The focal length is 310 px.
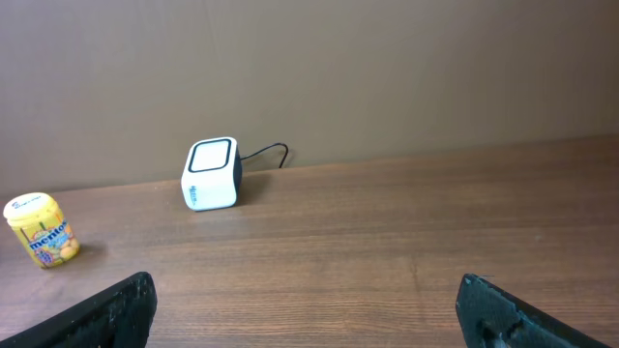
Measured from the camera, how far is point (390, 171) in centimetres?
56.7

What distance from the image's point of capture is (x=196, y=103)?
0.62m

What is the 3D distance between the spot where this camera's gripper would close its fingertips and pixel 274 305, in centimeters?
25.8

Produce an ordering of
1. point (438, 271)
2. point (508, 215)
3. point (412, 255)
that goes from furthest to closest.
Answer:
point (508, 215)
point (412, 255)
point (438, 271)

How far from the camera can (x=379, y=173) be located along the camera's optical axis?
564mm

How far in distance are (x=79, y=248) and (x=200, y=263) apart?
226mm

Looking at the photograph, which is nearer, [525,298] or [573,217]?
[525,298]

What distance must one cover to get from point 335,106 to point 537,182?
34.9 cm

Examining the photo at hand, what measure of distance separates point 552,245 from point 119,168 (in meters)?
0.79

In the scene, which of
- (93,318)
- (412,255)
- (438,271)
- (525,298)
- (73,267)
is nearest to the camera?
(93,318)

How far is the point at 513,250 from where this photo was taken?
347 mm

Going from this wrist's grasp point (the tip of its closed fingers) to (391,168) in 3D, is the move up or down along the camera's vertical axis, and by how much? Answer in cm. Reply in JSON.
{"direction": "up", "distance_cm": 4.2}

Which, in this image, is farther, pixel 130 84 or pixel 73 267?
pixel 130 84

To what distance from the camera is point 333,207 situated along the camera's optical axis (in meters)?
0.49

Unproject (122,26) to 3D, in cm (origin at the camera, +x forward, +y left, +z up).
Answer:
(56.9, 33.7, 26.8)

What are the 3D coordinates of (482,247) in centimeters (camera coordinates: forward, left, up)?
(35.9, -20.2, -8.7)

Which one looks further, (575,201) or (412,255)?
(575,201)

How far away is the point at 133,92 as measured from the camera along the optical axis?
2.038 feet

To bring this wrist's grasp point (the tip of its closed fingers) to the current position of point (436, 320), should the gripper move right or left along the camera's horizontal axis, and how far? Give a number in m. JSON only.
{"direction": "right", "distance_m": 0.119}

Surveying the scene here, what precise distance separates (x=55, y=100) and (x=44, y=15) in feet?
0.52

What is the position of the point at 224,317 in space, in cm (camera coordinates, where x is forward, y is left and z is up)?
(32.3, 8.5, -15.0)

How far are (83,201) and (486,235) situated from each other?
2.408ft

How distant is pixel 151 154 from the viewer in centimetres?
67.8

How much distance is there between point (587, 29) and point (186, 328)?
72.2 cm

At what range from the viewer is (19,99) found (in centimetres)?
65.0

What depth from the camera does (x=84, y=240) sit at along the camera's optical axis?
50.5 cm

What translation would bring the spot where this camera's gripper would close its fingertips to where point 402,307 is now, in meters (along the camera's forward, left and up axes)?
(0.208, -0.094, -0.096)
